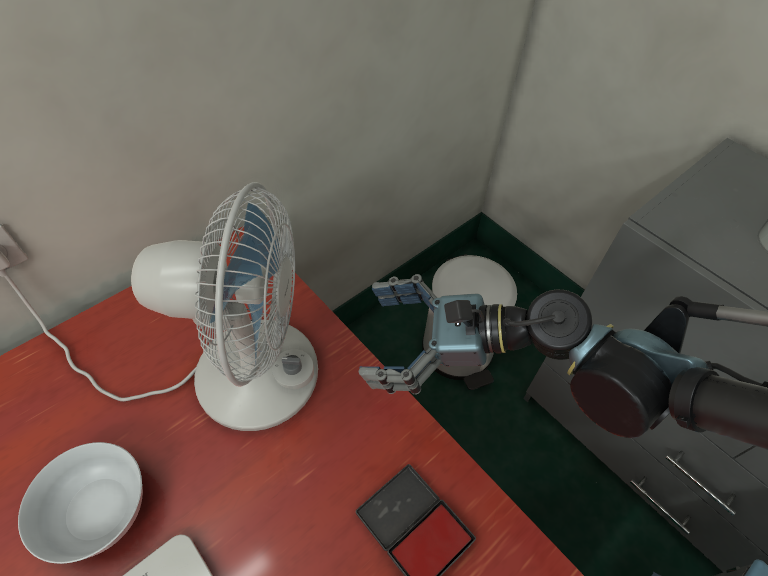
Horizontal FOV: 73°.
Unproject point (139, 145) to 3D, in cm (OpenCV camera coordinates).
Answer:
(-42.2, -24.6, 88.8)

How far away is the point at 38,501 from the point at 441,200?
1.36 meters

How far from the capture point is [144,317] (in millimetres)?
965

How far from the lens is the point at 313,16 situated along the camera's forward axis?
95.7 cm

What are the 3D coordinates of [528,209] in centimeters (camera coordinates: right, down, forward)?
(50.8, -27.6, 181.3)

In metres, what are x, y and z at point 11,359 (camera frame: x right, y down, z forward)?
(-0.654, 0.126, 0.905)

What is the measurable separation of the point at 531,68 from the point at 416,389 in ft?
3.93

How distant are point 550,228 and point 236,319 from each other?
1.33 m

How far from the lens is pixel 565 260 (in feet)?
5.92

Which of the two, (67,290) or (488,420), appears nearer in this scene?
(67,290)

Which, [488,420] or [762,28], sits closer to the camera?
[762,28]

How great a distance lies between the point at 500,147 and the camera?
1.76 metres

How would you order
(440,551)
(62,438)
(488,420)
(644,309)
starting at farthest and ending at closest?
1. (488,420)
2. (644,309)
3. (62,438)
4. (440,551)

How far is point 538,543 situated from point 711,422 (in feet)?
1.18

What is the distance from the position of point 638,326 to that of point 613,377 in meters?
0.65

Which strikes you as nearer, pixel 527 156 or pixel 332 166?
pixel 332 166

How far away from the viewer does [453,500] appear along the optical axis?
0.79 metres

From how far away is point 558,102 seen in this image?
4.892 feet

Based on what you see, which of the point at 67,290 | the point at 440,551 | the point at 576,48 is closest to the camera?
the point at 440,551

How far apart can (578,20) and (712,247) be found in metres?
0.71

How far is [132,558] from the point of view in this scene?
2.384 ft

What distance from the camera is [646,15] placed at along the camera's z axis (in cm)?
118.9

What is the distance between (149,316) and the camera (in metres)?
0.97
